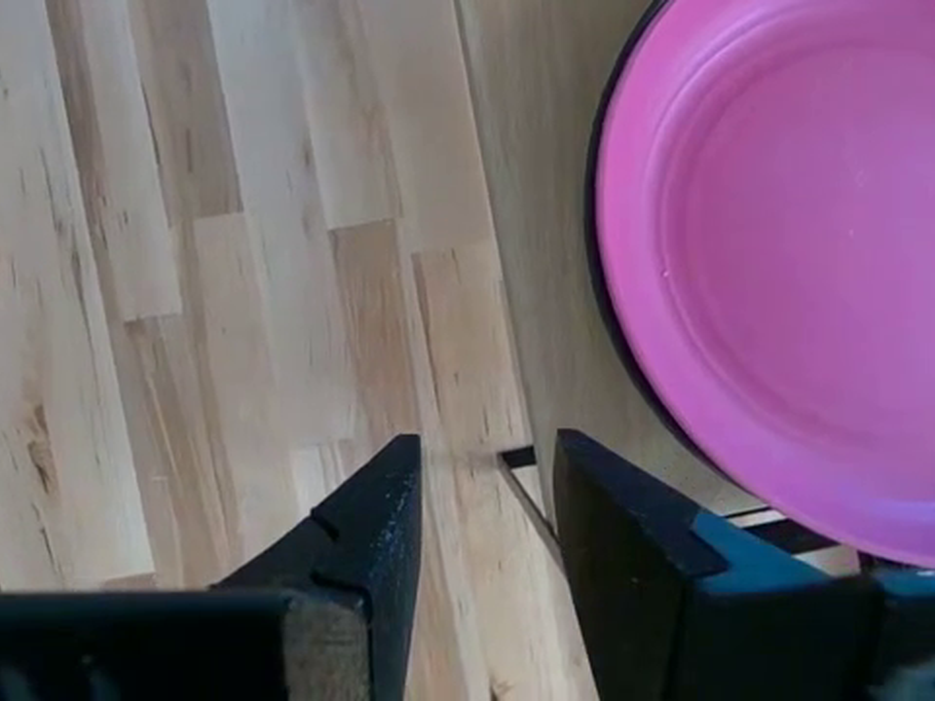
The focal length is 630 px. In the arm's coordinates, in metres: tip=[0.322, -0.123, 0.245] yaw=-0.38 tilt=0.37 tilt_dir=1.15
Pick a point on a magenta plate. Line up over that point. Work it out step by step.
Magenta plate: pixel (817, 184)
Going straight down, the gripper lands at: (440, 390)
Error right in the picture ≈ 0.117 m
Error up in the picture ≈ 0.075 m
Picture right, in the arm's axes = (cos(yaw), sin(yaw)) = (cos(-0.38), sin(-0.38)) = (0.929, -0.371)
Picture up, in the arm's axes = (-sin(yaw), cos(yaw)) = (0.371, 0.929)
Move = error right × picture right + error up × picture up = 0.117 × (0.929, -0.371) + 0.075 × (0.371, 0.929) = (0.137, 0.026) m
Goal = tip + move = (0.322, -0.123) + (0.137, 0.026) = (0.459, -0.097) m
Length of the move = √(0.137² + 0.026²) = 0.139 m
Lined up to begin with (within 0.02 m)? 0.139 ≥ 0.02, so no
